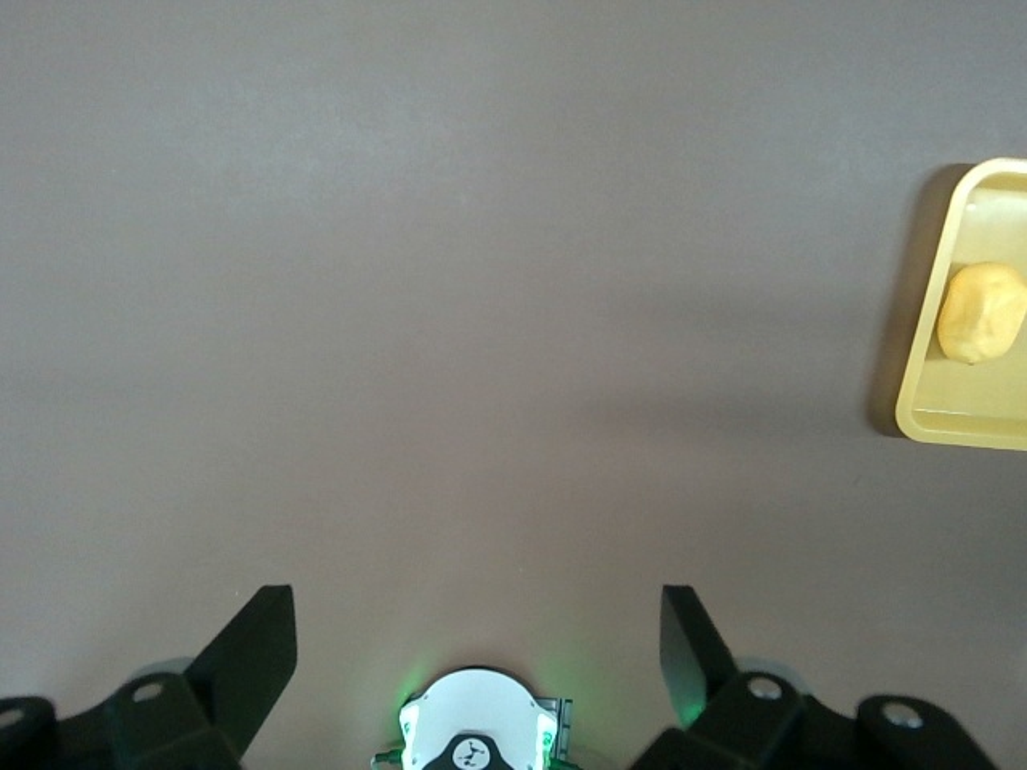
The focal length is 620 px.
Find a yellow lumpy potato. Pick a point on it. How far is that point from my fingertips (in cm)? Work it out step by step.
Where the fingertips would meet: at (479, 626), depth ≈ 16.4 cm
Yellow lumpy potato: at (982, 313), depth ≈ 55.8 cm
Forward = object depth - fingertip depth = 55.8 - 16.4 = 39.4 cm
Right of the fingertips ≈ 43.1 cm
Down from the fingertips ≈ -13.3 cm
Straight-line distance = √(forward² + right² + down²) = √(39.4² + 43.1² + (-13.3)²) = 59.9 cm
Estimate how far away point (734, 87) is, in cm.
54.9
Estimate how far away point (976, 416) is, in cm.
61.8
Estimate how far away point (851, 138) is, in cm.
55.6
